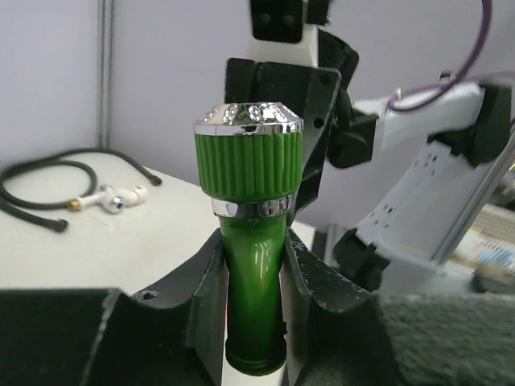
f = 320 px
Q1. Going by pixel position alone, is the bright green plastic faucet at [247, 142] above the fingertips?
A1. Yes.

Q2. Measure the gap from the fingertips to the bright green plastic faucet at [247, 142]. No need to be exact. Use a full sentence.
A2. The bright green plastic faucet at [247, 142] lies roughly 6 cm from the fingertips.

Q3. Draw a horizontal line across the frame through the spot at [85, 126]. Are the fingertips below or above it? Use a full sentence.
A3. The fingertips appear below the spot at [85, 126] in the frame.

